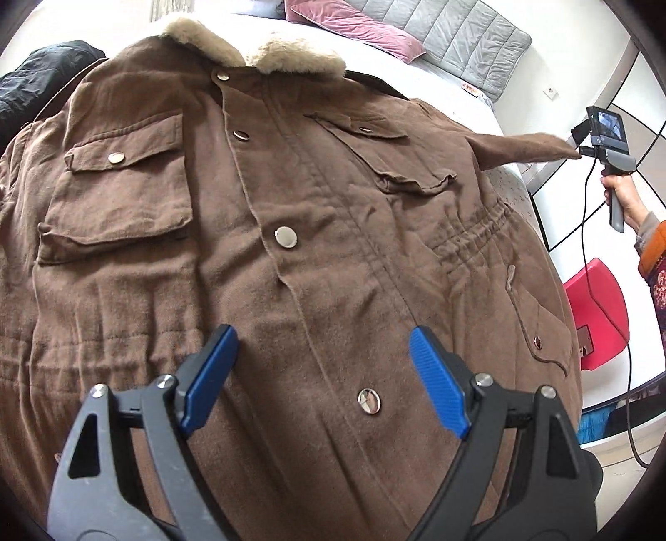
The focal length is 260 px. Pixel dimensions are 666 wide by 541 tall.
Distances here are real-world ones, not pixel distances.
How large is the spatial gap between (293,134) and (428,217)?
15.5 centimetres

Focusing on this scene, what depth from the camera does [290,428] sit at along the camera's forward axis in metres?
0.110

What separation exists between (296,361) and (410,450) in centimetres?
9.1

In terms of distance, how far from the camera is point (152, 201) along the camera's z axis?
0.489 feet

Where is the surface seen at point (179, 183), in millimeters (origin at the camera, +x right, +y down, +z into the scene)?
(-108, -59, 164)

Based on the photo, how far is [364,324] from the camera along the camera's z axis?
15.5 cm

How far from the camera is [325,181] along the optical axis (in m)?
0.209

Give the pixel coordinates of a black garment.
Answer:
(38, 88)

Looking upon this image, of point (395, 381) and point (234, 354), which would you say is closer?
point (234, 354)

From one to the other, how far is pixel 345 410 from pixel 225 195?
16.4 cm

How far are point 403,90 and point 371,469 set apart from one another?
0.739 meters

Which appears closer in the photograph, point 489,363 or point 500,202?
point 489,363

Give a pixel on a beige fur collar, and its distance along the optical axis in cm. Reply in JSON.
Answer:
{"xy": [267, 54], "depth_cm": 21.3}

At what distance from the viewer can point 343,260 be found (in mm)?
176

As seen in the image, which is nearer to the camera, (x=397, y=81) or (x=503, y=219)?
(x=503, y=219)

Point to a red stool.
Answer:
(600, 312)

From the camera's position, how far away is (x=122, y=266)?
0.123m

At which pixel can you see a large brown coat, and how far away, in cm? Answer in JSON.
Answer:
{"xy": [291, 233], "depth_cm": 17.5}

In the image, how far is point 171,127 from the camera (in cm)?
17.3

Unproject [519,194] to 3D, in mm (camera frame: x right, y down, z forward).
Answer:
(444, -153, 438)

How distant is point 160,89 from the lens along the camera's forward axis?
17.0 centimetres
